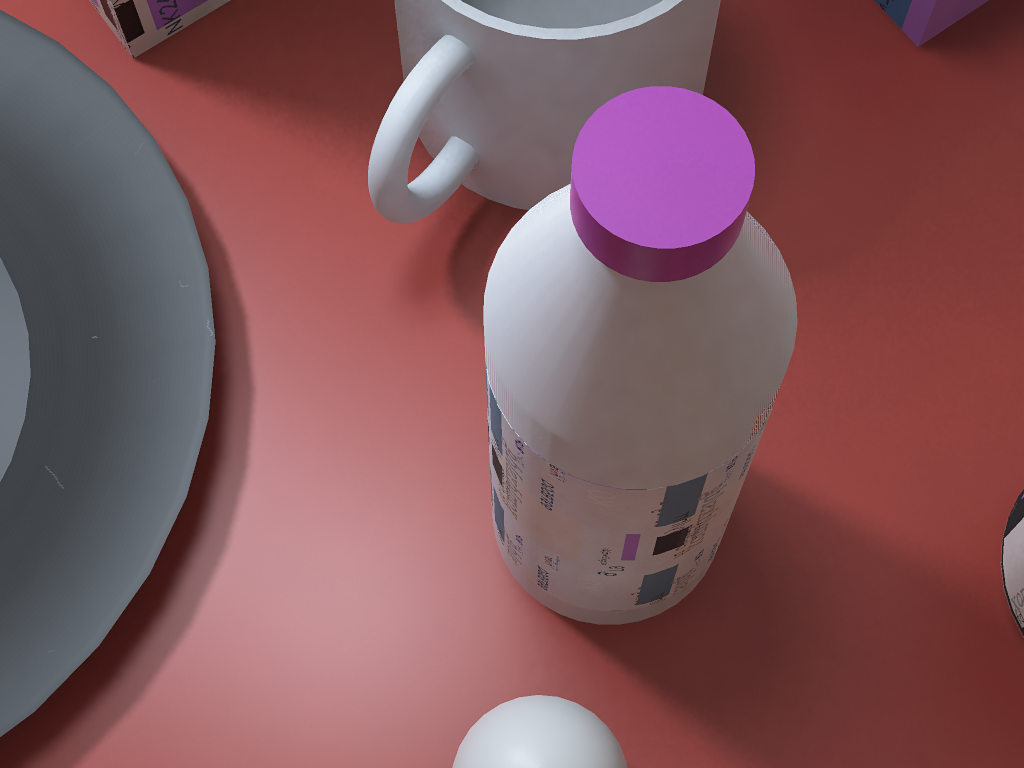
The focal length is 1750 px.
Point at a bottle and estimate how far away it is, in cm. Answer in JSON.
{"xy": [632, 359], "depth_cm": 31.3}
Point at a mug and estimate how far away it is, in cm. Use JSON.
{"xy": [520, 90], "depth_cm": 43.9}
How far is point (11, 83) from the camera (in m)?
0.498
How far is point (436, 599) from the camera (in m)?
0.459
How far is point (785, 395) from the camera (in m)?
0.479
